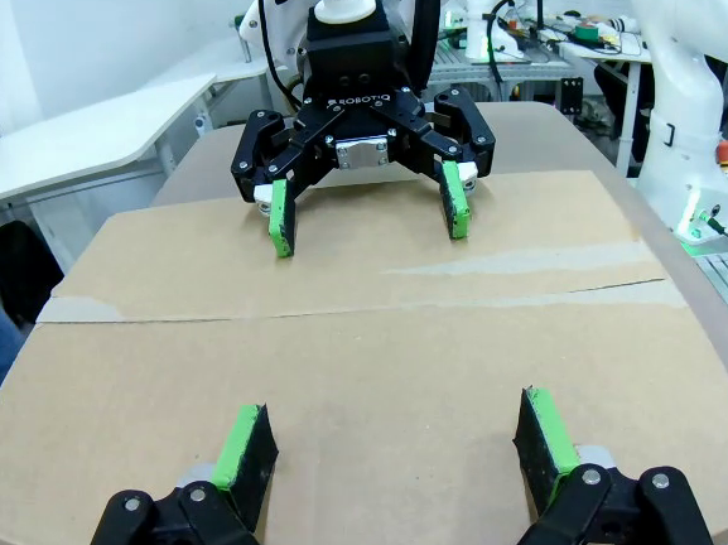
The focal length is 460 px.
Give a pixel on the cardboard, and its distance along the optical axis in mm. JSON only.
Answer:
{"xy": [333, 339], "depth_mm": 189}

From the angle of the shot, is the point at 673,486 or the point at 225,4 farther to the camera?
the point at 225,4

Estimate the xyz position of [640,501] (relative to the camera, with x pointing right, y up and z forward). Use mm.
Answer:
(64, -53, 83)

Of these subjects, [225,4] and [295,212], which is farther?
[225,4]

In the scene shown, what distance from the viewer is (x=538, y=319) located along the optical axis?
0.186m

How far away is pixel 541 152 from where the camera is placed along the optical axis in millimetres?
541

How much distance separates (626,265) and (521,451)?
12.6cm

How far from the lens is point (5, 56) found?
115.4cm

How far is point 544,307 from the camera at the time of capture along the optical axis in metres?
0.192

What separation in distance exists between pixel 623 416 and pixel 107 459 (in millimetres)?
193

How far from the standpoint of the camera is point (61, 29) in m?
1.349

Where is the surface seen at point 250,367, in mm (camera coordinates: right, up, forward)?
(-46, -39, 181)

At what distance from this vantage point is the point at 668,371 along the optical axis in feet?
0.502

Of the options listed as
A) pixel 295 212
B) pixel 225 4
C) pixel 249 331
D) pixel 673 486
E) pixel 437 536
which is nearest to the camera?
pixel 673 486

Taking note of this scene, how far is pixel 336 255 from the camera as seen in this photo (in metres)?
0.236

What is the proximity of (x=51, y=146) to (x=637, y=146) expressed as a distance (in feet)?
6.693

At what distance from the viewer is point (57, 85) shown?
4.595 feet

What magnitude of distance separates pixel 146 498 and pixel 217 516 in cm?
2.0
